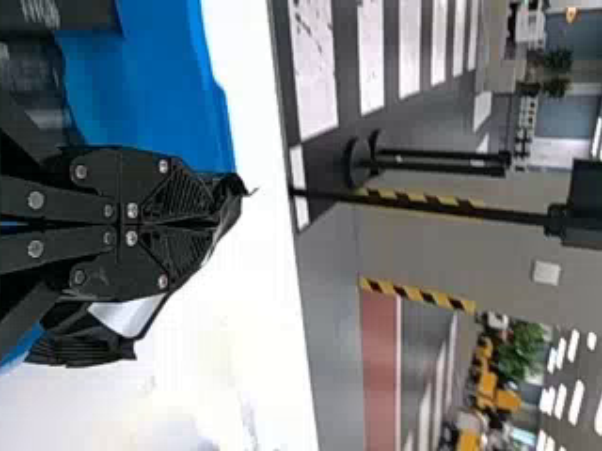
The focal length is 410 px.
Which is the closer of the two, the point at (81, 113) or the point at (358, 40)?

The point at (81, 113)

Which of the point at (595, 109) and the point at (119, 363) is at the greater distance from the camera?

The point at (595, 109)

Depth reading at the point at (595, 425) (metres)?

5.85 metres

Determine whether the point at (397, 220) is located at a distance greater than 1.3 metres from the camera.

Yes

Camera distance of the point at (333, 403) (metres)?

2.81 metres

